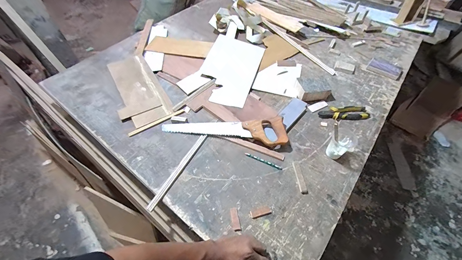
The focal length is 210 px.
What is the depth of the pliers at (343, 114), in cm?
79.8
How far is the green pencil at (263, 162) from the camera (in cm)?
68.8
